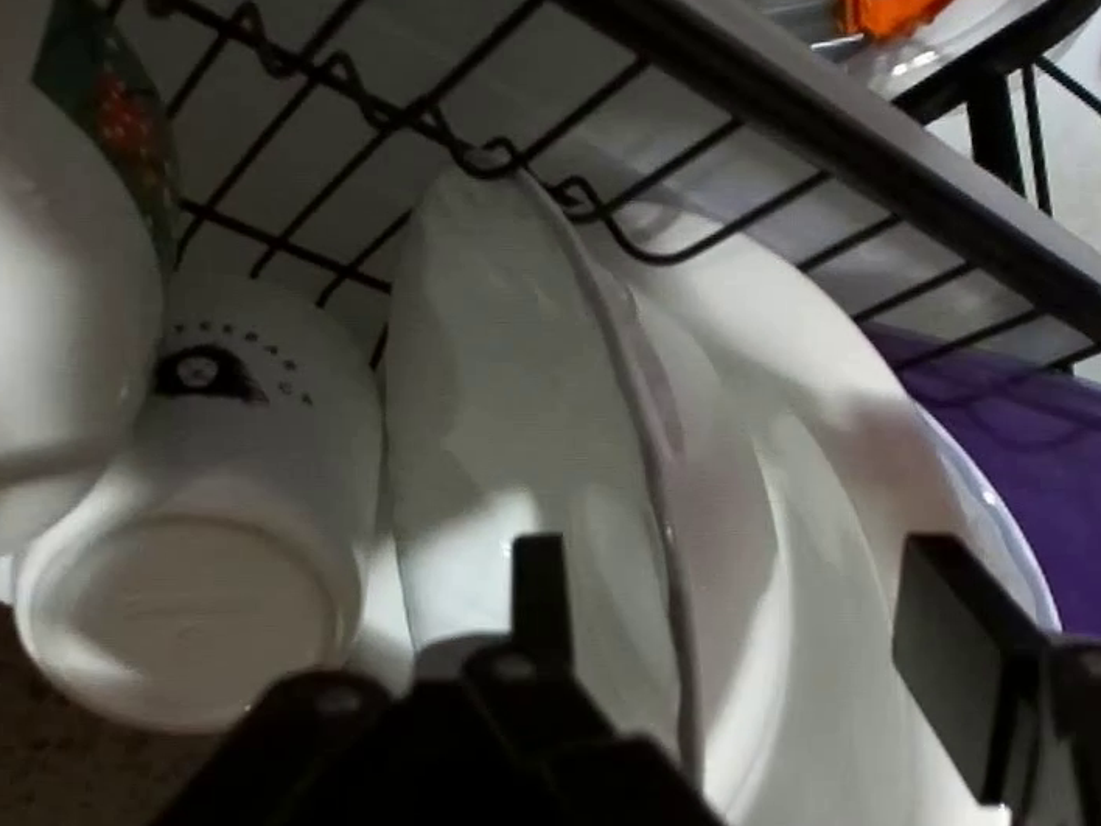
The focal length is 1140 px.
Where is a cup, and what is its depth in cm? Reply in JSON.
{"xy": [192, 581], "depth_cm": 25.5}
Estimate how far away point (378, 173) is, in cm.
28.9
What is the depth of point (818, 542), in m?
0.221
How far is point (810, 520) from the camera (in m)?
0.222
